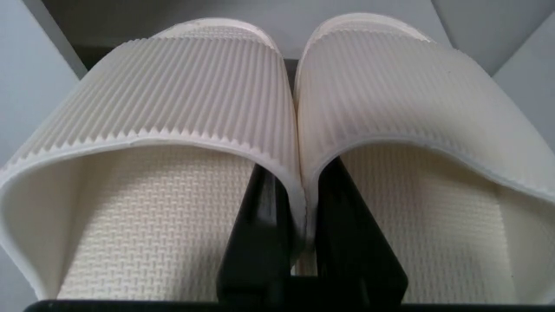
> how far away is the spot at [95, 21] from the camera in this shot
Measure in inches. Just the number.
8.2
